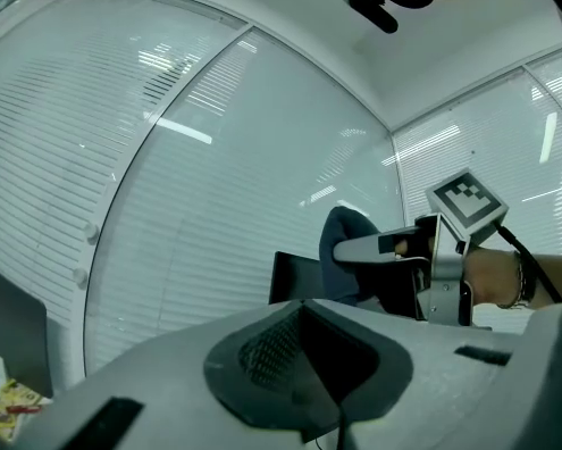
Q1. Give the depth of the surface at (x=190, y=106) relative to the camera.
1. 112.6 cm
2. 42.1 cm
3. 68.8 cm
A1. 2.

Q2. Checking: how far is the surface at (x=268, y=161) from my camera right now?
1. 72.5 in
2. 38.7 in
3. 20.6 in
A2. 3.

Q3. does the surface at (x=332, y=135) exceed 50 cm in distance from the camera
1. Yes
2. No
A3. 1.

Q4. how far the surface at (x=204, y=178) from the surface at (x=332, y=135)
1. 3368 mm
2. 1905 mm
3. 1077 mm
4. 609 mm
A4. 4.

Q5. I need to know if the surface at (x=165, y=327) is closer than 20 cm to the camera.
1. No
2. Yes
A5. 1.

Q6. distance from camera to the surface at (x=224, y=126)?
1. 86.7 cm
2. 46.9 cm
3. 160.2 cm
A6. 2.

